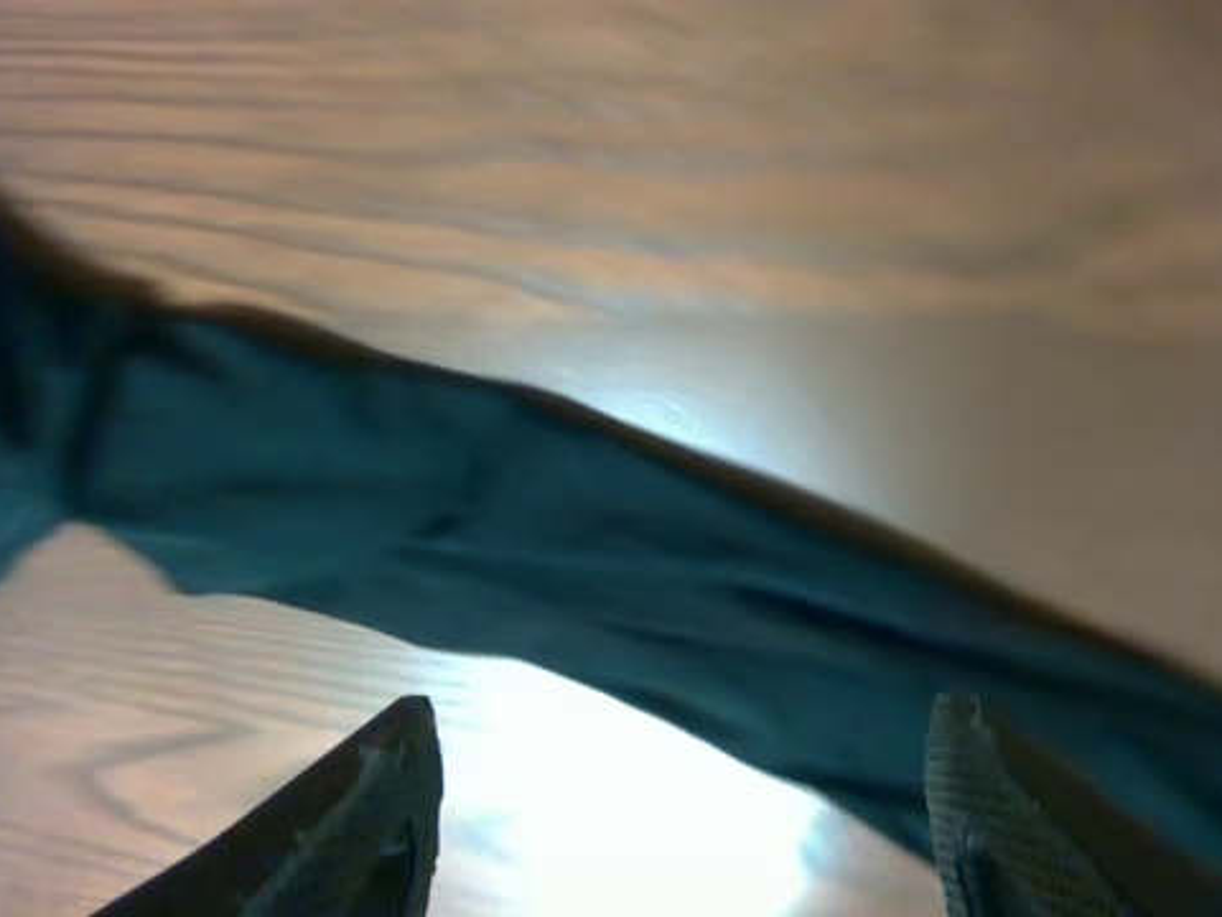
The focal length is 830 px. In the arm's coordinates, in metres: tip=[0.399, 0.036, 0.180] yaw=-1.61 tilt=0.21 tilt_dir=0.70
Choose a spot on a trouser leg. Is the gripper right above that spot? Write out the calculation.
Trouser leg: pixel (632, 587)
Spot straight below the gripper: (762, 405)
Offset right in the picture: about -0.045 m
Offset up in the picture: about -0.070 m
Picture right, in the arm's axes = (cos(yaw), sin(yaw)) = (cos(-1.61), sin(-1.61)) = (-0.039, -0.999)
Picture up, in the arm's axes = (-sin(yaw), cos(yaw)) = (0.999, -0.039)
Move = offset right * picture right + offset up * picture up = -0.045 * (-0.039, -0.999) + (-0.070) * (0.999, -0.039) = (-0.068, 0.048) m
Goal = tip + move = (0.399, 0.036) + (-0.068, 0.048) = (0.331, 0.084) m
Distance to move = sqrt((-0.068)^2 + 0.048^2) = 0.083 m
Lined up (within 0.02 m)? 0.083 >= 0.02, so no
